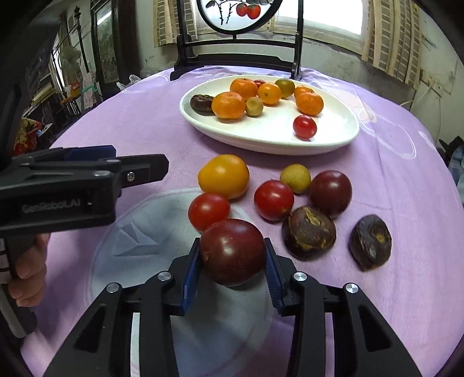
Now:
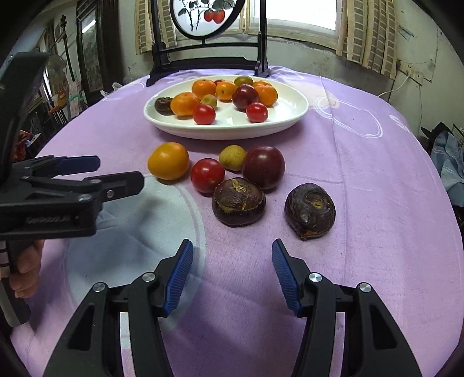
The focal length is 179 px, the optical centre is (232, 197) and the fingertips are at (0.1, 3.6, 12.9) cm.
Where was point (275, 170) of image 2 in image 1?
[344, 199]
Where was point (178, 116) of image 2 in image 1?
[220, 118]
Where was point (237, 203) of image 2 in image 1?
[318, 241]
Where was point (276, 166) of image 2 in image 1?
[345, 196]
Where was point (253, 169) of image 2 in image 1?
[322, 197]
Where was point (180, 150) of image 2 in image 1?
[239, 166]
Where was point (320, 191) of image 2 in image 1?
[382, 224]
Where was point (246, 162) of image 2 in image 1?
[315, 188]
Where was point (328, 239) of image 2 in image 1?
[381, 269]
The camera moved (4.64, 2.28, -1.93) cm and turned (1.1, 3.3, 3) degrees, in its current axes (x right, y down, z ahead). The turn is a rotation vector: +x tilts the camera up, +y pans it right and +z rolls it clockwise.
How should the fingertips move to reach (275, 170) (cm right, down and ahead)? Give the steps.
In image 1: (344, 199)
Lens distortion: too large to triangulate
Estimated depth ≈ 14.3 cm
Right of the camera ≈ 3.5 cm
Down from the camera ≈ -2.3 cm
Offset = (right, down, depth) - fingertips = (3.5, -2.3, 14.3) - (0.1, 3.6, 12.9) = (3.4, -5.9, 1.4) cm
Between the fingers? no
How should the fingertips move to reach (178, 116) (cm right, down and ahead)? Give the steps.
In image 1: (220, 118)
Lens distortion: too large to triangulate
Estimated depth ≈ 24.6 cm
Right of the camera ≈ -8.4 cm
Down from the camera ≈ -12.6 cm
Offset = (right, down, depth) - fingertips = (-8.4, -12.6, 24.6) - (0.1, 3.6, 12.9) = (-8.5, -16.2, 11.7) cm
Between the fingers? no
